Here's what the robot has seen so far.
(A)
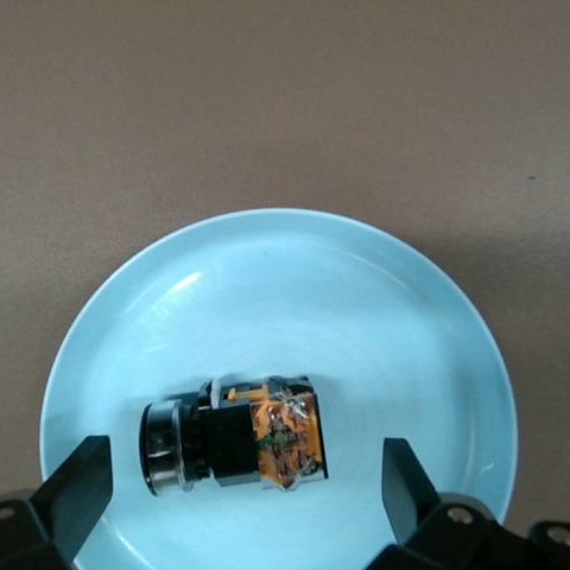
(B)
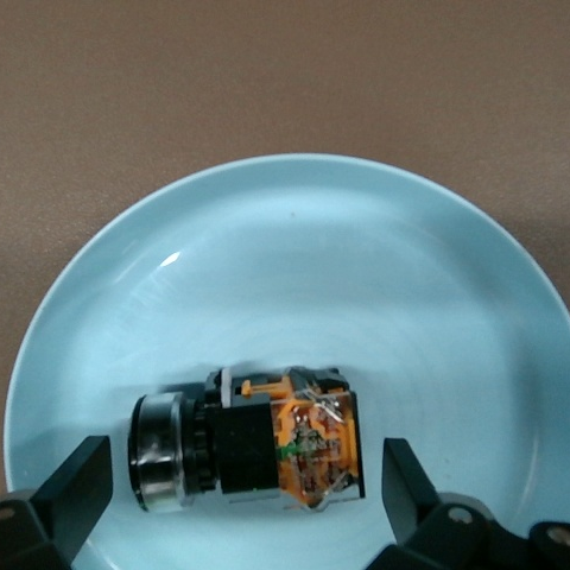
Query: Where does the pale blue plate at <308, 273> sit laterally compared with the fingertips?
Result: 0.8 in right
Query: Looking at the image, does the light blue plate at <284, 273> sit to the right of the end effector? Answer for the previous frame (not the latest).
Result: yes
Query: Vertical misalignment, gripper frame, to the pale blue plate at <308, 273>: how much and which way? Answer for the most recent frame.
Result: 2.7 in up
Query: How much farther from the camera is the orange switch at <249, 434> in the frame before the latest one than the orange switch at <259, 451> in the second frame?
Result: 1.4 in
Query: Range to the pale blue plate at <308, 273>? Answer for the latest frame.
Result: around 5.9 in
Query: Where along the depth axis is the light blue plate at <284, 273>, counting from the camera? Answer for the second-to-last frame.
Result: around 7.3 in
